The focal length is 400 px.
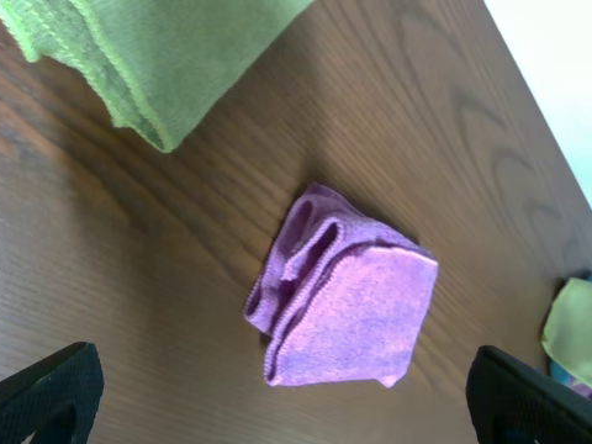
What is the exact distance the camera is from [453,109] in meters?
0.381

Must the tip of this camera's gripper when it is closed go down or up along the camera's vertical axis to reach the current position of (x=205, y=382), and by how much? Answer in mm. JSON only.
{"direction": "down", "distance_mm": 70}

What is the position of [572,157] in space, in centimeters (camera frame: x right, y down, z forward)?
(37.4, -8.8, 55.2)

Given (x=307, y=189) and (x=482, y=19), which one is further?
(x=482, y=19)

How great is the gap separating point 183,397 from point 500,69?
43.0 centimetres

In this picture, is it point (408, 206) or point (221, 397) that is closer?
point (221, 397)

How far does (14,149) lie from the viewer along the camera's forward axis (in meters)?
0.181

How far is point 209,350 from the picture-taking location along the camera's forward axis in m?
0.254

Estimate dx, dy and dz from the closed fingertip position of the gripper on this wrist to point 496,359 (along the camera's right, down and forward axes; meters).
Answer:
(0.047, -0.005, -0.009)

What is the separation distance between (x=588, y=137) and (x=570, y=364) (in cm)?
30.8

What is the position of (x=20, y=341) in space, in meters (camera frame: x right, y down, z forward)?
(-0.136, 0.059, 0.190)

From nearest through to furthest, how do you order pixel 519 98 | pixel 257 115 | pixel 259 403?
pixel 257 115
pixel 259 403
pixel 519 98

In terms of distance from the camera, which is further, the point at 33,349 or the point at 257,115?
the point at 257,115

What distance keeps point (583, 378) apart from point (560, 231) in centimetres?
21.3

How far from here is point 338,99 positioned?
295 millimetres

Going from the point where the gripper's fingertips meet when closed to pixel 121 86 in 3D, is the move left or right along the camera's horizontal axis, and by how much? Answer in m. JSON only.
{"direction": "left", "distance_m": 0.070}

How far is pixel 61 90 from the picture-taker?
18.9 cm

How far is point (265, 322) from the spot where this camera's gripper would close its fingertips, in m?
0.168

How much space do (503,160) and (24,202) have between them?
17.66 inches

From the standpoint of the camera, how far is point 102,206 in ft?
0.677

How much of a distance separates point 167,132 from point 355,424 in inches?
11.63

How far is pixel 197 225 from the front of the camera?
0.787ft

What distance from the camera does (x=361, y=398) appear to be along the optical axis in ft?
1.142

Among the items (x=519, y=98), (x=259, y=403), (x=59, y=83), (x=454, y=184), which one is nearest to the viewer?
(x=59, y=83)

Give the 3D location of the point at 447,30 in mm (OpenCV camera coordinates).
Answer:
(135, -172, 363)

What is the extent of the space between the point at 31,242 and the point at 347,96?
225 mm

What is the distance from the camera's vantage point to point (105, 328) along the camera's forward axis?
214 millimetres
